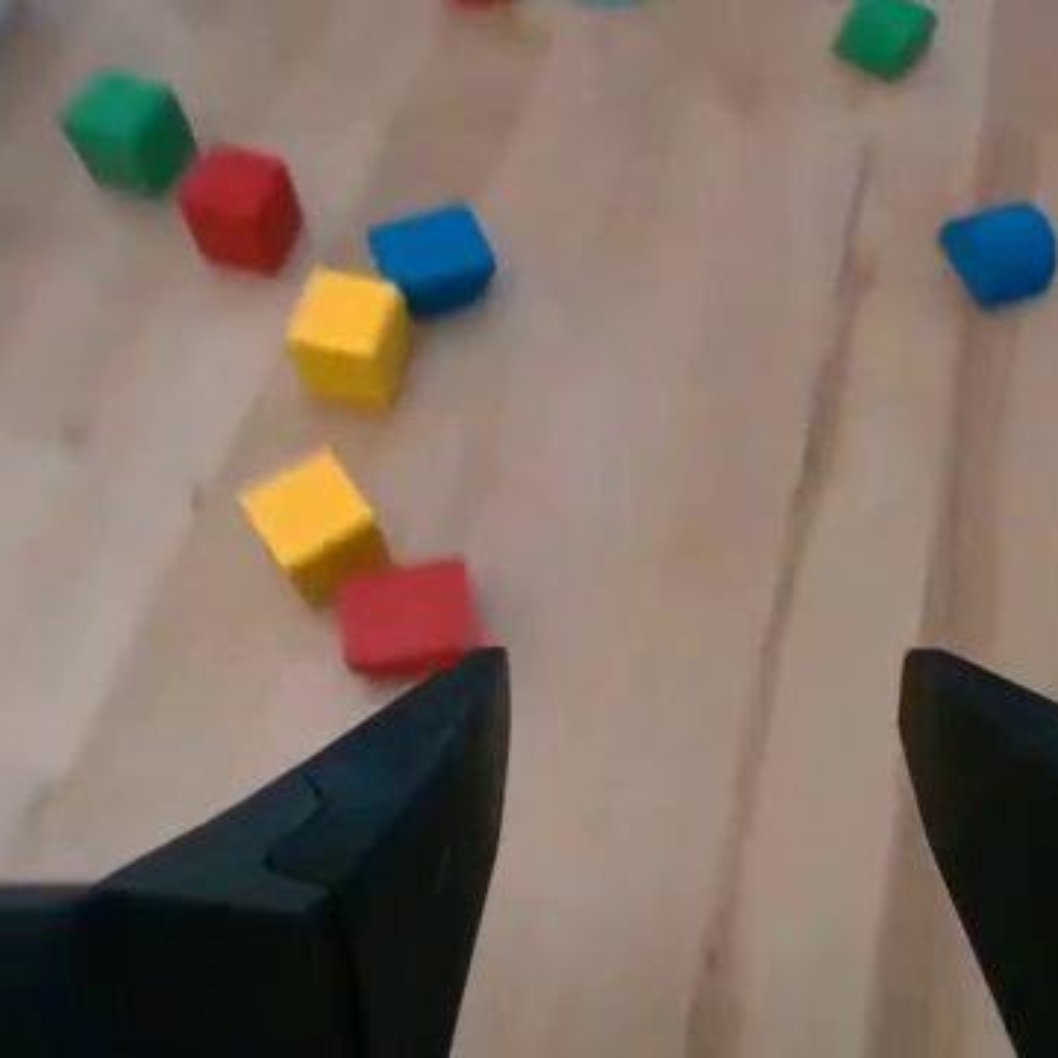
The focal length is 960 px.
If someone blew on the red block @ (242, 216) from the side facing the middle of the photo, which way would it drift in the image, left or right?
A: left
B: right
A
Reading this photo right to left, which comes first, the blue cube @ (433, 251) or the red block @ (242, 216)?
A: the blue cube
B: the red block
A
